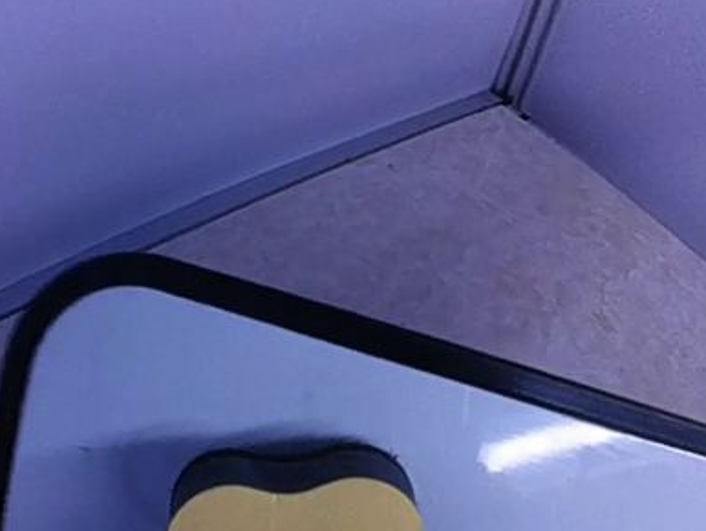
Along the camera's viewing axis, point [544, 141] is 0.635 m out.
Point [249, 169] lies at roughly 0.503 m from the camera.
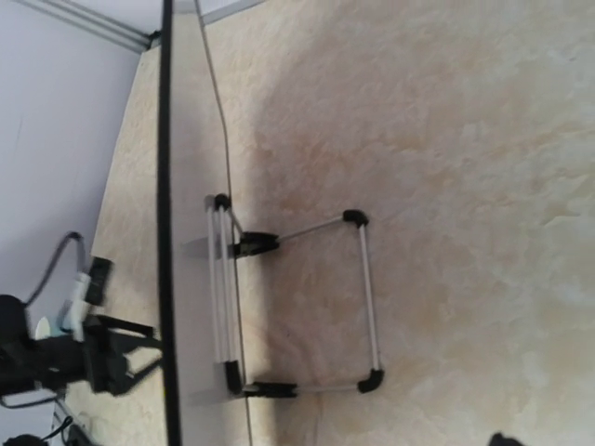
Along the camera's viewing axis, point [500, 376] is 0.306 m out.
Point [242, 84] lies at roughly 0.608 m from the camera.
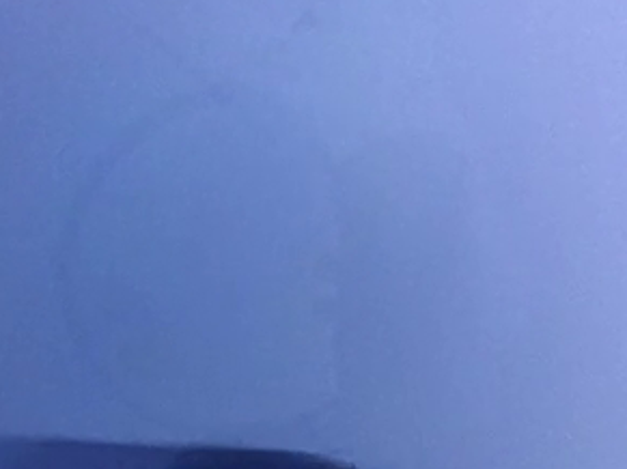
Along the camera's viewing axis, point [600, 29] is 0.091 m out.
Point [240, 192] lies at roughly 0.096 m from the camera.
